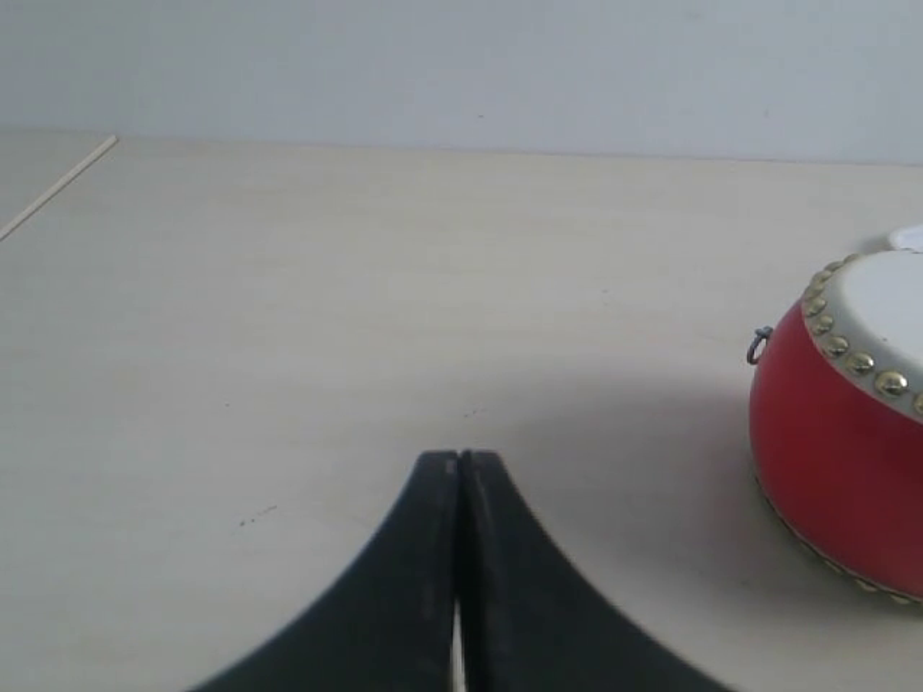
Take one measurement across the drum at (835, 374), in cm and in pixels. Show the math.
True size ≈ 12.9 cm
Edges: (835, 263), (835, 570)
Apparent size = 570 − 263 = 307 px
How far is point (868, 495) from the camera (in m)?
0.266
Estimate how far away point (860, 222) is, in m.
0.560
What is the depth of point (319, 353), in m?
0.420
